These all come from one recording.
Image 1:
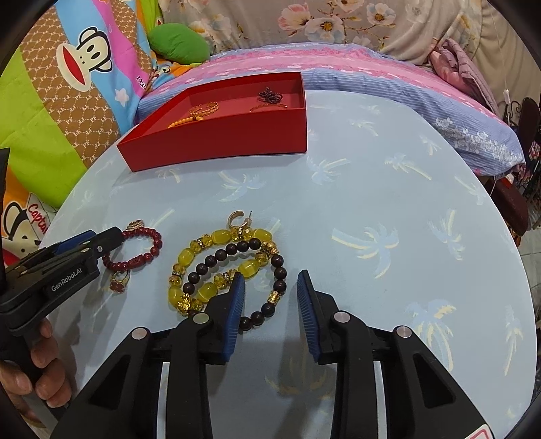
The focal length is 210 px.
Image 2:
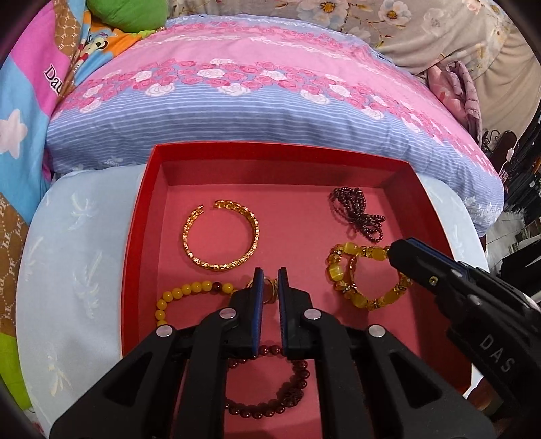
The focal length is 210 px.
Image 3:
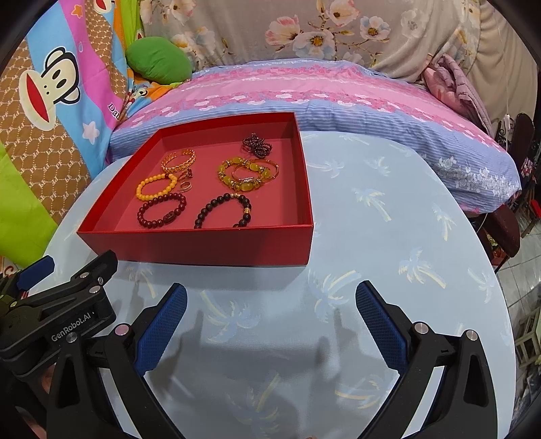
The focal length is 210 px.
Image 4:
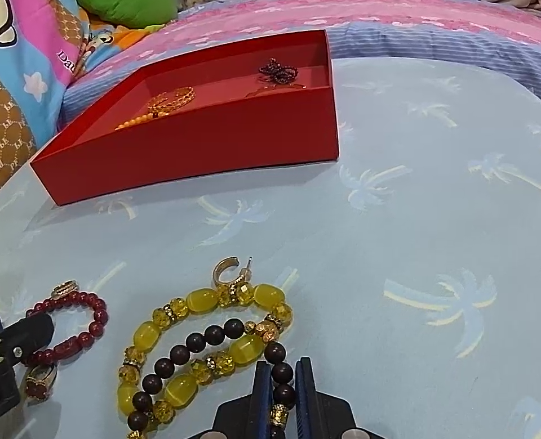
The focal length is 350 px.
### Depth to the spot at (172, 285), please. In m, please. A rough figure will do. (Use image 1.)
0.13 m

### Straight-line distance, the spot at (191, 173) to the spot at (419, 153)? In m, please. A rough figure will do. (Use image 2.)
0.33 m

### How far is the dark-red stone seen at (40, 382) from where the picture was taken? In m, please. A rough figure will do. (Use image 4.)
0.13 m

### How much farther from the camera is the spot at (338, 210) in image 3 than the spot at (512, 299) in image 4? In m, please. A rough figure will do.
0.09 m

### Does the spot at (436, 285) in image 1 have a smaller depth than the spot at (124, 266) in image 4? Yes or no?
yes

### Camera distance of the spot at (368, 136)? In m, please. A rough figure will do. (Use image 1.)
0.23 m

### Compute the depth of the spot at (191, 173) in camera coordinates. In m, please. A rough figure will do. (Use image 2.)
0.16 m

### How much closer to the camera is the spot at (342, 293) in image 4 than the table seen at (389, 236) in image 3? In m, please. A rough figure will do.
0.04 m

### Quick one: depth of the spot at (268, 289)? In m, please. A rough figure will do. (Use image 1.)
0.13 m

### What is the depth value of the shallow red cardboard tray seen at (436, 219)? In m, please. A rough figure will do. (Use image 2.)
0.15 m

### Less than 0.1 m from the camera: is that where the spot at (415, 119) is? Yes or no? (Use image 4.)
no

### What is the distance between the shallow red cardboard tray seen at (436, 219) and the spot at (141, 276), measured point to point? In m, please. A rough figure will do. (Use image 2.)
0.24 m

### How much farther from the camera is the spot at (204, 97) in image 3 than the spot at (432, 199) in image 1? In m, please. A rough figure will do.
0.31 m

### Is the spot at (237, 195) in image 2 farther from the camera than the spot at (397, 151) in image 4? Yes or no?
no

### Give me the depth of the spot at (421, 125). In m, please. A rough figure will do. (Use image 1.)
0.25 m

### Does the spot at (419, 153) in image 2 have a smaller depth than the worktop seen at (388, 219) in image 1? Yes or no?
no

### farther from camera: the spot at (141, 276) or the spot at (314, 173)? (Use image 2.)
the spot at (314, 173)

